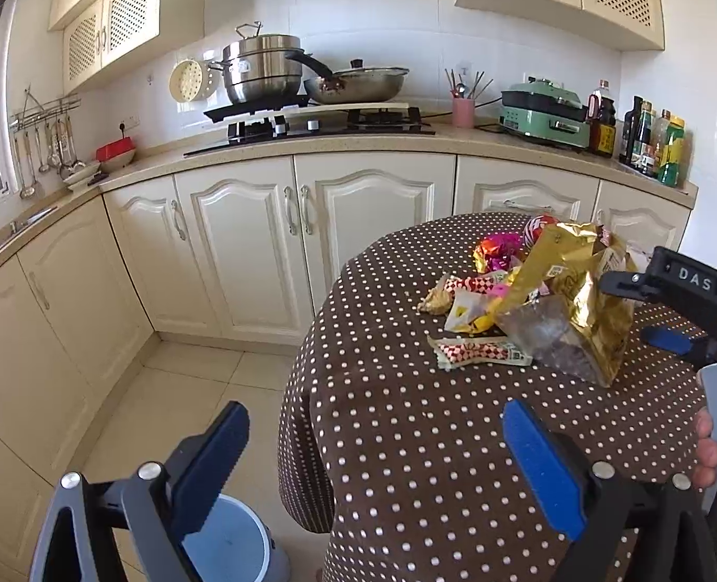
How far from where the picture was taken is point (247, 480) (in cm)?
79.0

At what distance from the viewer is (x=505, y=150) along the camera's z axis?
0.66 meters

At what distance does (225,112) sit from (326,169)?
0.45 m

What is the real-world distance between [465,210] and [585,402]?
66.7 centimetres

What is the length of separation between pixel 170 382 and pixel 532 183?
4.701 feet

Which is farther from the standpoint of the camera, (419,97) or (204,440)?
(419,97)

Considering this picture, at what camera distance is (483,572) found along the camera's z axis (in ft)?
0.34

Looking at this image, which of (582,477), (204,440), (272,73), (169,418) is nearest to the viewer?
(582,477)

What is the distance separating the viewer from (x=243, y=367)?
1.19 m

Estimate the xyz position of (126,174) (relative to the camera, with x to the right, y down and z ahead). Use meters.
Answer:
(-0.851, -0.441, 0.894)

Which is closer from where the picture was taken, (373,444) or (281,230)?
(373,444)

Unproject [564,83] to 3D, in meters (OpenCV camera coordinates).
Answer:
(0.806, -0.864, 0.897)

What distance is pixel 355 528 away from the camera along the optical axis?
5.74 inches

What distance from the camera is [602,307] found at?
0.601ft

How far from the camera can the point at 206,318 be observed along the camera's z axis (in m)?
1.16

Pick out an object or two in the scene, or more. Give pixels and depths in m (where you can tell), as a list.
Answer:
- red can (539,225)
- big gold foil bag (576,288): 0.193 m
- pink foil wrapper (498,251): 0.303 m
- stove (320,126): 0.820 m
- grey-blue bin (236,549): 0.582 m
- brown polka-dot cloth (424,434): 0.180 m

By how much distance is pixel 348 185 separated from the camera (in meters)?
0.79

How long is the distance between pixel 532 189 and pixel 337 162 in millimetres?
495
